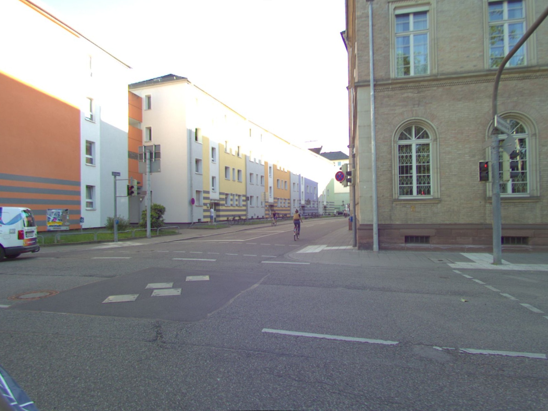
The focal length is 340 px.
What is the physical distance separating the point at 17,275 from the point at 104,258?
11.1 ft

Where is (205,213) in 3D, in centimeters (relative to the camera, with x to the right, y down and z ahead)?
(-633, 72, 3127)

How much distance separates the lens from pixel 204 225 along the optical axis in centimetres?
3167

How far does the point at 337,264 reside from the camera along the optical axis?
10058mm

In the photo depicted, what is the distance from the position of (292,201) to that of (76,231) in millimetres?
39344

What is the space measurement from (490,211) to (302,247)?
24.5ft

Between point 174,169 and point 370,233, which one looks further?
point 174,169

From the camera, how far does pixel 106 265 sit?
981 cm

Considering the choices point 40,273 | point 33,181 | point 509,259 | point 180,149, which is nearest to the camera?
point 40,273

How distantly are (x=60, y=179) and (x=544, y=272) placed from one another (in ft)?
72.4

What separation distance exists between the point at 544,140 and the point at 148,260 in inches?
526

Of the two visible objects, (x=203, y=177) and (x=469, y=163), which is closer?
(x=469, y=163)

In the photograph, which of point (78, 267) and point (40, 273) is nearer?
point (40, 273)

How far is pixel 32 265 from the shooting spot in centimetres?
1013

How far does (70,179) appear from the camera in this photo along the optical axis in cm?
2014

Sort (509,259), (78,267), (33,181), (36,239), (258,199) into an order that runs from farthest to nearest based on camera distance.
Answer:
(258,199) > (33,181) > (36,239) > (509,259) > (78,267)

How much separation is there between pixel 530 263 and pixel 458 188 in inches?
124

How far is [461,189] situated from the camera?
38.7 feet

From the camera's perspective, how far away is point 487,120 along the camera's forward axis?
11.6 metres

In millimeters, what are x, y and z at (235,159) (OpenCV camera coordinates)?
(-4277, -5060, 38125)

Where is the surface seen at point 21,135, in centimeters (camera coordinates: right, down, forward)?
(-1277, -345, 1708)

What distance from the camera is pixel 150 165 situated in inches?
786

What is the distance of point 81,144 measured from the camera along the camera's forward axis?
21.0 meters
